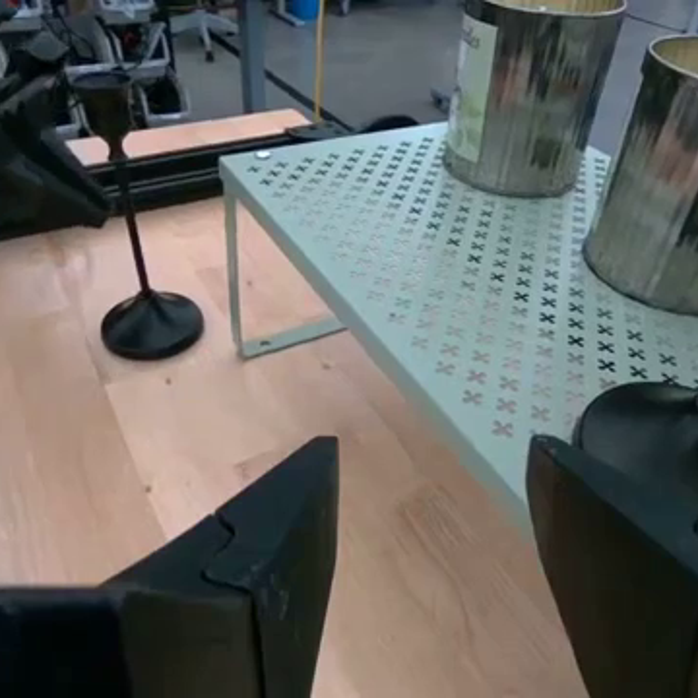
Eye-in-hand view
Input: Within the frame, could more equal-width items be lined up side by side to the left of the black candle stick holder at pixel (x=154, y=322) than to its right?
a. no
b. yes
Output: a.
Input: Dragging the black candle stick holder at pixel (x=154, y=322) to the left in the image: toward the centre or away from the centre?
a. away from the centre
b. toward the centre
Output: a.
